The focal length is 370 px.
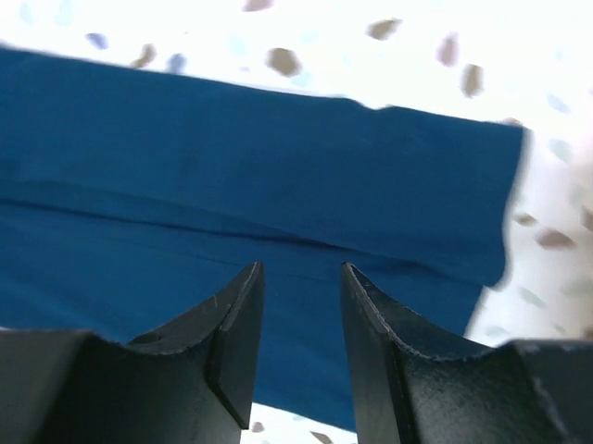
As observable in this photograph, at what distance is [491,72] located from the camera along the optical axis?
0.682 feet

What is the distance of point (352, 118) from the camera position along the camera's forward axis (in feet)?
0.730

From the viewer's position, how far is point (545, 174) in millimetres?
215

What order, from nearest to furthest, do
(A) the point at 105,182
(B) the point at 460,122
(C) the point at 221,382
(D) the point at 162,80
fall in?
1. (C) the point at 221,382
2. (B) the point at 460,122
3. (D) the point at 162,80
4. (A) the point at 105,182

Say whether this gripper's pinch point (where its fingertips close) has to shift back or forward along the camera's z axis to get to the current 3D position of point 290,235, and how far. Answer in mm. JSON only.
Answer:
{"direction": "forward", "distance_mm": 95}

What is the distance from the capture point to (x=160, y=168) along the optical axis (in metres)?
0.247

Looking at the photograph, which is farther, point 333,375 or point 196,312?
point 333,375

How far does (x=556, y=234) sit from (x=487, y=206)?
0.045m

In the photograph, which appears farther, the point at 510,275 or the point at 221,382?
the point at 510,275

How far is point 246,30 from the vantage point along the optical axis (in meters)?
0.223

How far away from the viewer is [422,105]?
0.713 ft

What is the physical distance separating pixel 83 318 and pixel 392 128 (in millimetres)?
269

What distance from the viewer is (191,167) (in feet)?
0.800

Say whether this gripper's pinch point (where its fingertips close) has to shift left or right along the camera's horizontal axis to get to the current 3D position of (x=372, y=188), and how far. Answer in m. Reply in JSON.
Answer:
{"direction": "right", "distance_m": 0.044}

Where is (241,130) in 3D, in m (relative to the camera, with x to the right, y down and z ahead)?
(-0.040, -0.062, 0.234)

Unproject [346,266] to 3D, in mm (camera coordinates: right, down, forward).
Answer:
(16, 15, 139)

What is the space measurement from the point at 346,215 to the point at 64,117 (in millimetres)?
206

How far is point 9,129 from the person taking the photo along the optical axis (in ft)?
0.845

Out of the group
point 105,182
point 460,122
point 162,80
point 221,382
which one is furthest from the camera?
point 105,182

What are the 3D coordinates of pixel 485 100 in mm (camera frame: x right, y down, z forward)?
(107, -75, 212)

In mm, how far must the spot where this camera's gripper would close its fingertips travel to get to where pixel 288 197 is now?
97

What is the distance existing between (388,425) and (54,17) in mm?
306

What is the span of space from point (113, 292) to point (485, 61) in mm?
295

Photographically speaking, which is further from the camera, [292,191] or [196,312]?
[292,191]

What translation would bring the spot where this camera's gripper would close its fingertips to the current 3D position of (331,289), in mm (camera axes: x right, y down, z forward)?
(20, 25, 99)

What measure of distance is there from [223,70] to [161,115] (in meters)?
0.051

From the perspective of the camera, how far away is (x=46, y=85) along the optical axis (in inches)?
9.72
